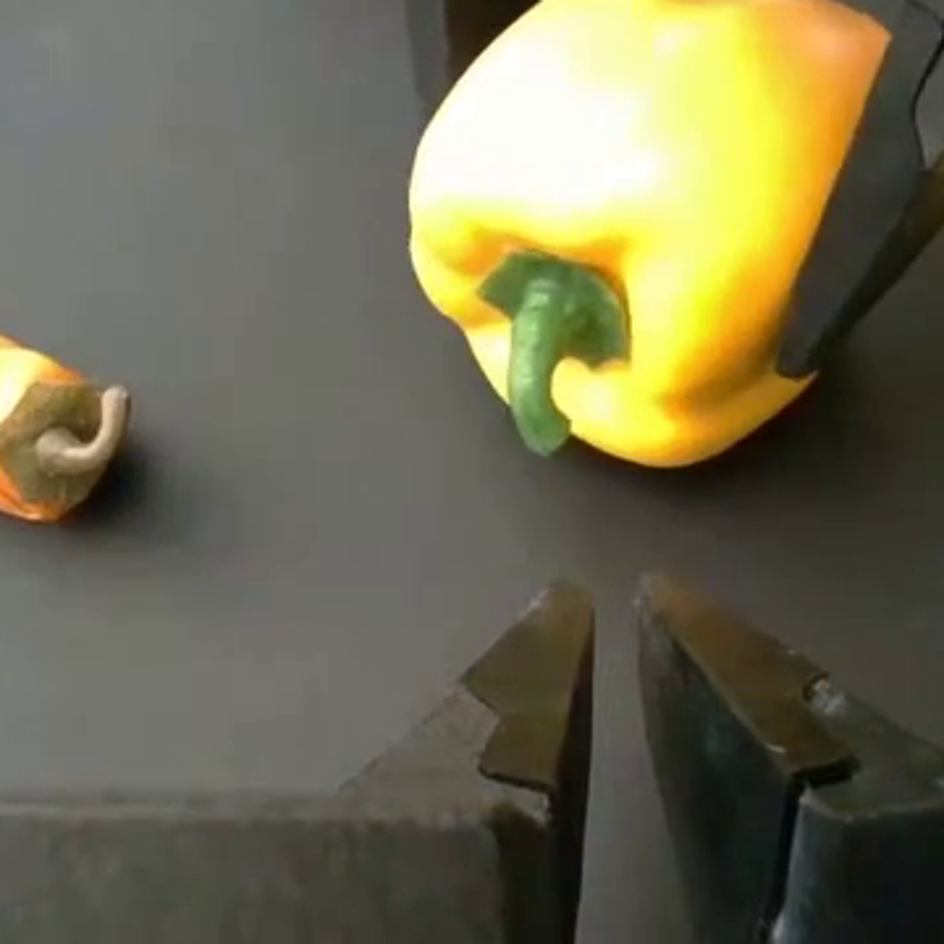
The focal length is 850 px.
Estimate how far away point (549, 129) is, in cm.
12.2
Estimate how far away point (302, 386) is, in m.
0.195
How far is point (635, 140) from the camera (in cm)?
11.8
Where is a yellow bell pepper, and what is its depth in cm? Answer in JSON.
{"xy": [641, 132], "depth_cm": 11.7}
